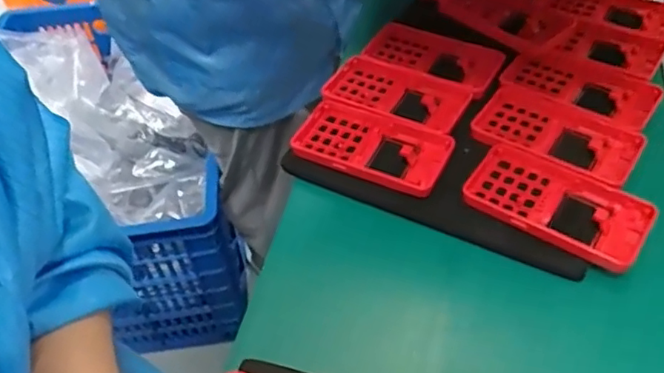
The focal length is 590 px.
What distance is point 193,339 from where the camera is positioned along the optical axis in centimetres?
117.7

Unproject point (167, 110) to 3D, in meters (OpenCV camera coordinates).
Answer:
(-0.365, -0.169, 1.300)

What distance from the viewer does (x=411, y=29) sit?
0.568m

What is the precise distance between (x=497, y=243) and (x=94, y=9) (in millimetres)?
1225

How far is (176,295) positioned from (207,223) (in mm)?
244

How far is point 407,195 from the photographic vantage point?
0.446m

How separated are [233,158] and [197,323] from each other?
430 mm

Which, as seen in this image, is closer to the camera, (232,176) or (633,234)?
(633,234)

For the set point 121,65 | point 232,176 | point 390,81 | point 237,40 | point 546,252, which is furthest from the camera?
point 121,65

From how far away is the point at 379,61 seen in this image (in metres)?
0.536

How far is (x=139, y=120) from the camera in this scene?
4.162 ft

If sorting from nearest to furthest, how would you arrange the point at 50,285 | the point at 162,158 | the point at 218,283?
the point at 50,285 < the point at 218,283 < the point at 162,158

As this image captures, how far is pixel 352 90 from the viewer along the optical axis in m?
0.527

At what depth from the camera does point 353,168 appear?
0.456 metres

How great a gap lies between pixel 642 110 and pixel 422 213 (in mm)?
210

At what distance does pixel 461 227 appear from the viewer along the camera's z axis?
43.0cm

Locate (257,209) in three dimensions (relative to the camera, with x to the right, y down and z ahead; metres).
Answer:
(-0.131, 0.041, 1.029)

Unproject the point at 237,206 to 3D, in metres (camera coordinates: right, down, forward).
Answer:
(-0.158, 0.033, 0.977)

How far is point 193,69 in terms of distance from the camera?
2.211 feet

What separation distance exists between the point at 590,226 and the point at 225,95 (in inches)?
17.14

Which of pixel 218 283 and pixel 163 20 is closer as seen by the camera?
pixel 163 20

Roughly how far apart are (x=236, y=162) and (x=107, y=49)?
2.288 ft

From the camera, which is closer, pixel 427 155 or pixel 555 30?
pixel 427 155
